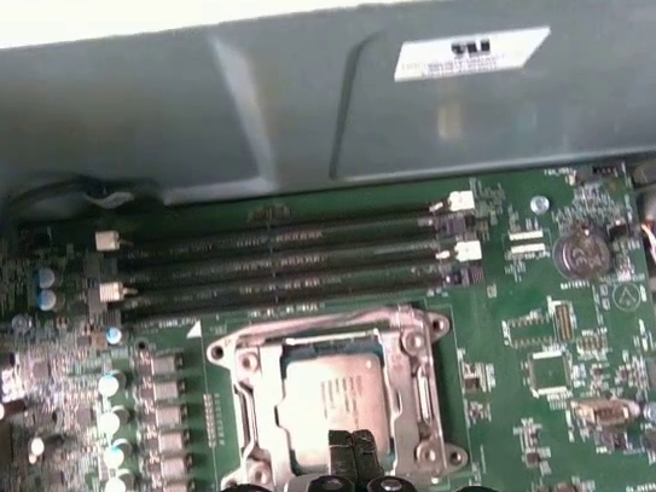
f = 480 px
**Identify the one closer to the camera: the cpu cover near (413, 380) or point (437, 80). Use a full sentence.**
Comparing the cpu cover near (413, 380) and point (437, 80), the smaller distance from the camera belongs to point (437, 80).

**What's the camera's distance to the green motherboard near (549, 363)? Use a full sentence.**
The green motherboard near (549, 363) appears at a camera distance of 20.5 centimetres.

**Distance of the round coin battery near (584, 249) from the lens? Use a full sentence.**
The photo places the round coin battery near (584, 249) at a depth of 20.5 centimetres.

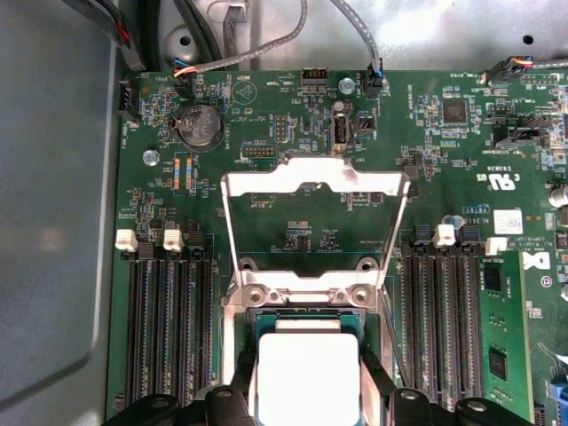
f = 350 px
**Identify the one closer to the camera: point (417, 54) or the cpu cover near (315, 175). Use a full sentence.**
Comparing point (417, 54) and the cpu cover near (315, 175), the smaller distance from the camera belongs to the cpu cover near (315, 175).

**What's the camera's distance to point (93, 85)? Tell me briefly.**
Point (93, 85) appears at a camera distance of 15.3 centimetres.

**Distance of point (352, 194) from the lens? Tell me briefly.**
The photo places point (352, 194) at a depth of 16.6 centimetres.

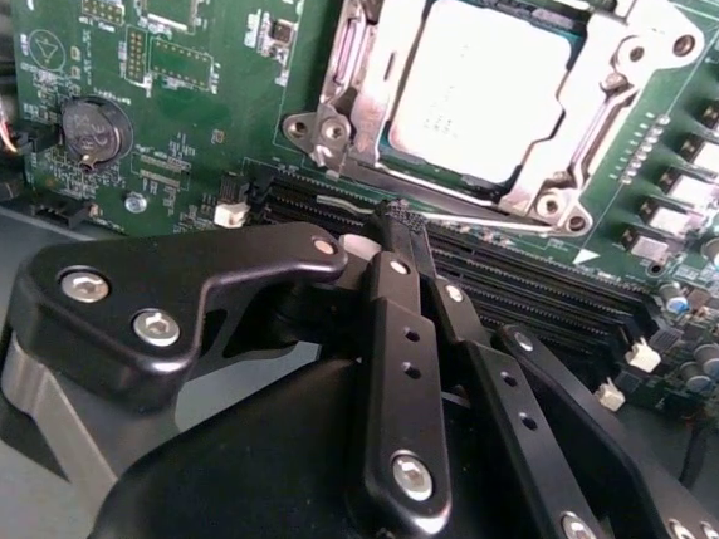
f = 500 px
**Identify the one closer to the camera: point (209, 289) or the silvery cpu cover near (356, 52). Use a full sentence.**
Comparing point (209, 289) and the silvery cpu cover near (356, 52), the smaller distance from the camera belongs to point (209, 289).

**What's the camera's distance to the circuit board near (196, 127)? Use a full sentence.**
The circuit board near (196, 127) appears at a camera distance of 16.3 centimetres.

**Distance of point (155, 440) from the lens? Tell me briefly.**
The photo places point (155, 440) at a depth of 6.6 centimetres.

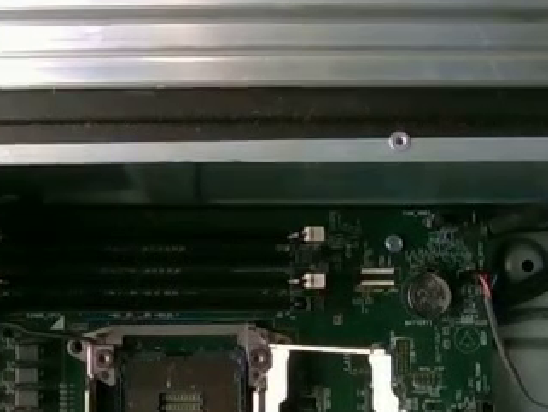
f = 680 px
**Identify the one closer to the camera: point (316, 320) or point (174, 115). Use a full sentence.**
Comparing point (316, 320) and point (174, 115), the smaller distance from the camera belongs to point (174, 115).

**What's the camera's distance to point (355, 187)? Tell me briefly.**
Point (355, 187) appears at a camera distance of 27.8 centimetres.

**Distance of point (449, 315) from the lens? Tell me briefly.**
The photo places point (449, 315) at a depth of 32.0 centimetres.

